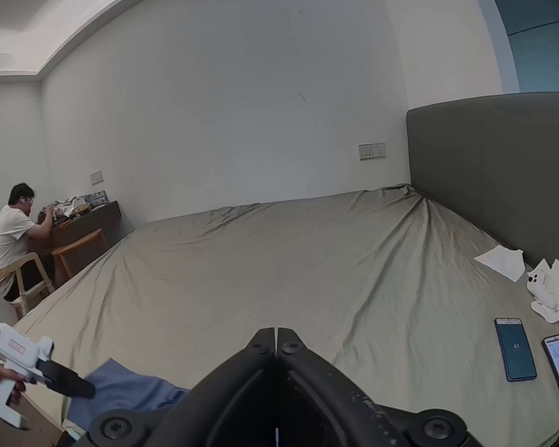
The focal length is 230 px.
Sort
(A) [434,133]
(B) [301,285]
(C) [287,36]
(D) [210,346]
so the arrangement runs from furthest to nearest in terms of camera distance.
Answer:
(C) [287,36], (A) [434,133], (B) [301,285], (D) [210,346]

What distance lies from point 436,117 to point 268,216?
1012 millimetres

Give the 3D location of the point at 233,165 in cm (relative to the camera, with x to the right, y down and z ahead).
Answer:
(-30.4, -38.2, 148.9)

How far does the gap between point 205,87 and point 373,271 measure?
1456 mm

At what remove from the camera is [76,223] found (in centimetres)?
126.3

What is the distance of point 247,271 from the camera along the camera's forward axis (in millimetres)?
755

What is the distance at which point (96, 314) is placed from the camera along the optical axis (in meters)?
0.596

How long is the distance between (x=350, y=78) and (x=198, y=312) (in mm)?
1464

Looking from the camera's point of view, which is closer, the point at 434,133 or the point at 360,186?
the point at 434,133

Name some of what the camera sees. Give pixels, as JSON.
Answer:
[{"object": "headboard", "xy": [524, 179]}]

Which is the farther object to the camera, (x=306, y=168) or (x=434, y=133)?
(x=306, y=168)

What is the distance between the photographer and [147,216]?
1.691 metres

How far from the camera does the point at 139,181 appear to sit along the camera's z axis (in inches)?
62.70

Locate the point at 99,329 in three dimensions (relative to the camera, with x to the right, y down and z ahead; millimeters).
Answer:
(-557, 322, 527)

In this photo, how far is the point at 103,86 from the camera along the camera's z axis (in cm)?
133.1

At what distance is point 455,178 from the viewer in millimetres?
825

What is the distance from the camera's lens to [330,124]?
4.387ft

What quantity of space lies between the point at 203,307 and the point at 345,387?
620 mm
